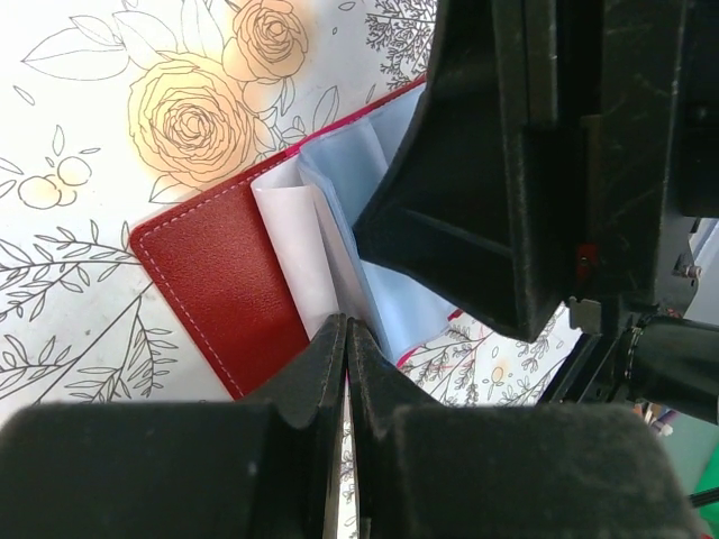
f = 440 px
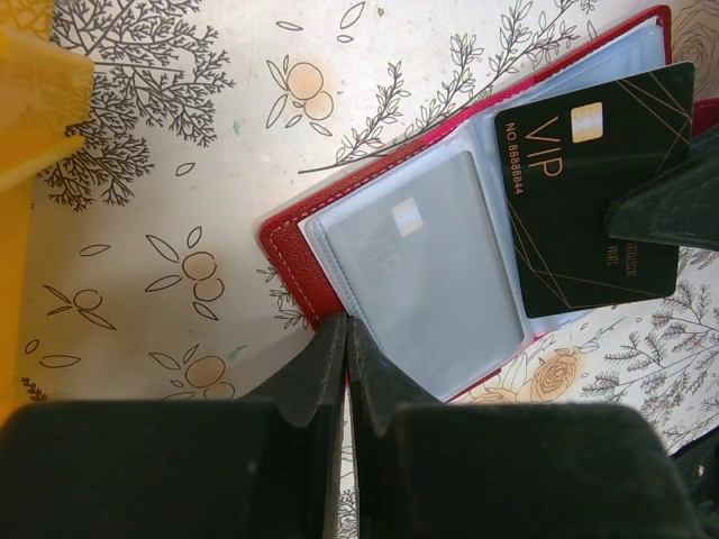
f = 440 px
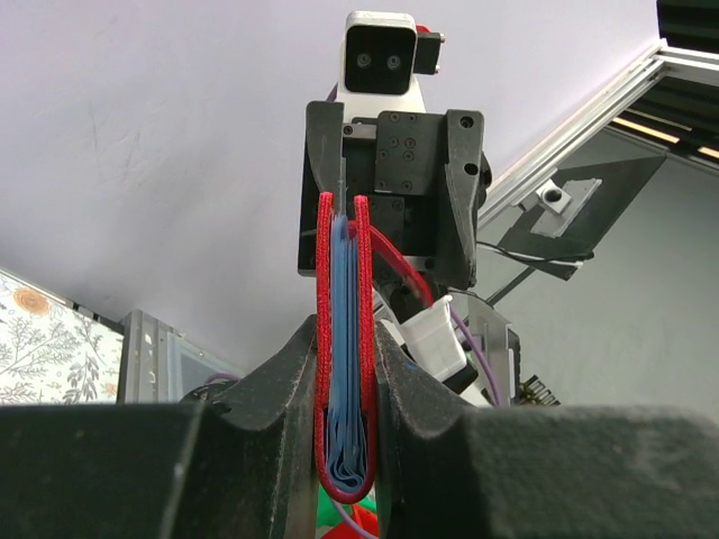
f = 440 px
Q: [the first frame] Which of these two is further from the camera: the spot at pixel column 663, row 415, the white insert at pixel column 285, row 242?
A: the spot at pixel column 663, row 415
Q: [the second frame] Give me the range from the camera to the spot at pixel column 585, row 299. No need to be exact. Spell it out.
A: seventeen centimetres
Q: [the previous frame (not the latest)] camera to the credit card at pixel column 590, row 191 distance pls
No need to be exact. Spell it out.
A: fourteen centimetres
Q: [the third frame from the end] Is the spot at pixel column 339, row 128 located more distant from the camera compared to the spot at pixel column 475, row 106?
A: yep
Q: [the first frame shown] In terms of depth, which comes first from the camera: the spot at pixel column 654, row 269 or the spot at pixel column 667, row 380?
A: the spot at pixel column 654, row 269
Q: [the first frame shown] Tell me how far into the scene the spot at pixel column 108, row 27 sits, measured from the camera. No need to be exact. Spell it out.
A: twelve centimetres
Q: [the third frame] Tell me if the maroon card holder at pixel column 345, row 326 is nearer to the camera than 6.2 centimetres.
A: nope
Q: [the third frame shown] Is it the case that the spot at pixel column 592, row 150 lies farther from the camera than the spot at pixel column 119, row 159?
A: yep
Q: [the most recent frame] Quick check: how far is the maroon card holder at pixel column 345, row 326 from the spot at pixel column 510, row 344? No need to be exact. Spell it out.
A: sixty-six centimetres
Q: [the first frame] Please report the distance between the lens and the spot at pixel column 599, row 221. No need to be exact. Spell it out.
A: eight centimetres
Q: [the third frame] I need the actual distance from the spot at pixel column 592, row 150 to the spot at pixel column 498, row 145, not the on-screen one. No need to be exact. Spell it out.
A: two hundred seventy-one centimetres
